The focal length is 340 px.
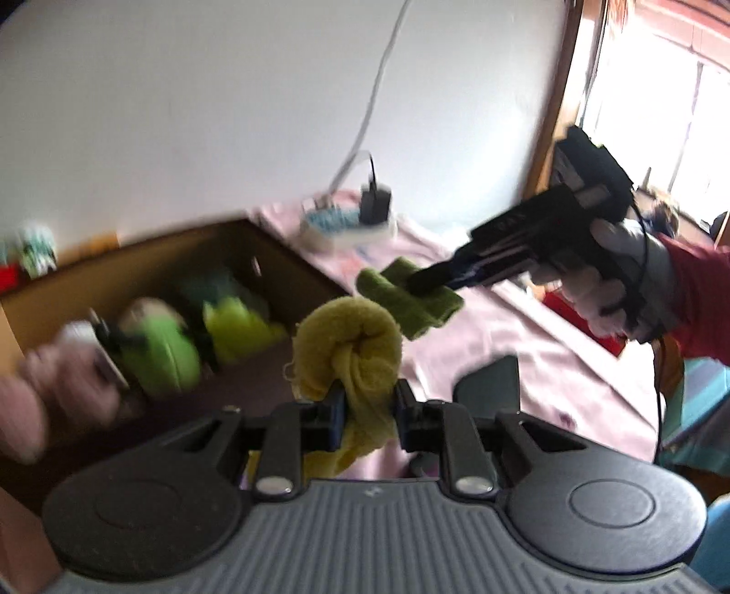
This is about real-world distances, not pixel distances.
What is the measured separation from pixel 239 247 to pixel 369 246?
255mm

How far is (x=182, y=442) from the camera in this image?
7.3 cm

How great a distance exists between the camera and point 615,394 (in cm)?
37.4

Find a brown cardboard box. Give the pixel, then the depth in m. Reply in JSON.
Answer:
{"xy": [283, 256], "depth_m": 0.328}

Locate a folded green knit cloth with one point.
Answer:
(406, 297)

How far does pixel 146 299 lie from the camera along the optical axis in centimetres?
31.6

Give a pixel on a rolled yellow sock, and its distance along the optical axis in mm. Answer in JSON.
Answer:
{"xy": [351, 347], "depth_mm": 122}

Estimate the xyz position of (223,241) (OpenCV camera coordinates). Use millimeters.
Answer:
(-180, -72, 364)

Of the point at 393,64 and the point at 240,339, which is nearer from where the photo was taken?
the point at 240,339

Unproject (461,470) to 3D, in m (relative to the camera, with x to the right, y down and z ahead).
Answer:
(0.018, 0.035, 0.065)

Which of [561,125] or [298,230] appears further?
[561,125]

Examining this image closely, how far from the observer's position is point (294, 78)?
533 mm

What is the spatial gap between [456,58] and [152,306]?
936 millimetres

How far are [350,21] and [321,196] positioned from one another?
0.410 metres

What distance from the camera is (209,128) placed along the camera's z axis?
487 millimetres

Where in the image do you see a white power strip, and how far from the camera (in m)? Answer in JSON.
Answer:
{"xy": [350, 233], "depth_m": 0.550}

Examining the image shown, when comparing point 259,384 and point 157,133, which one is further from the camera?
point 157,133

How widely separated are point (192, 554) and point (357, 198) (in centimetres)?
77.4

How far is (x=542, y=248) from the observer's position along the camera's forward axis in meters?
0.222

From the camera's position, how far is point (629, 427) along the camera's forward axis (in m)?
0.326

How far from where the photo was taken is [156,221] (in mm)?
509

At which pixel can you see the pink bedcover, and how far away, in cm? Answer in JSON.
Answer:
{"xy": [525, 338], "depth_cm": 44.7}
